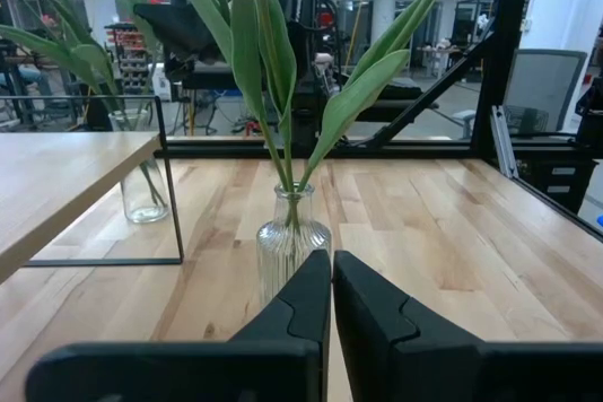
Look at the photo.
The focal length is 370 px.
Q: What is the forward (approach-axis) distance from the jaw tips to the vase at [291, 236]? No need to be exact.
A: 5 inches
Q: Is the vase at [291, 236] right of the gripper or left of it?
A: left
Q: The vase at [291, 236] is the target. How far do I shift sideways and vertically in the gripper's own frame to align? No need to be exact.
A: left by 1 inch, down by 2 inches
